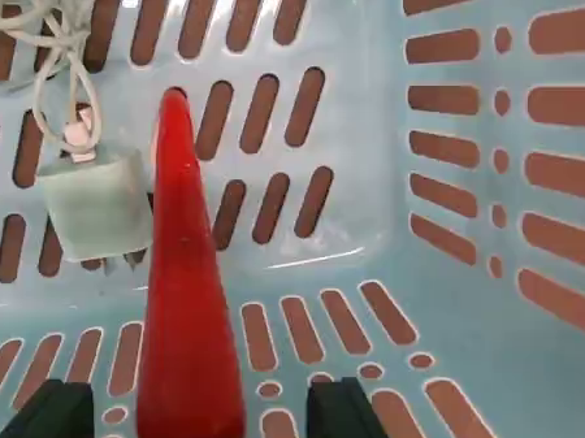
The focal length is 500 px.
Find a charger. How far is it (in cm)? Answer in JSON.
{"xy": [98, 204], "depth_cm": 22.1}
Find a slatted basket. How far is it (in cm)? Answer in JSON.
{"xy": [349, 285], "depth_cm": 24.7}
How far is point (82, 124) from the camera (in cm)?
22.5
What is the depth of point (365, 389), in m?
0.18
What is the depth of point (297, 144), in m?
0.24
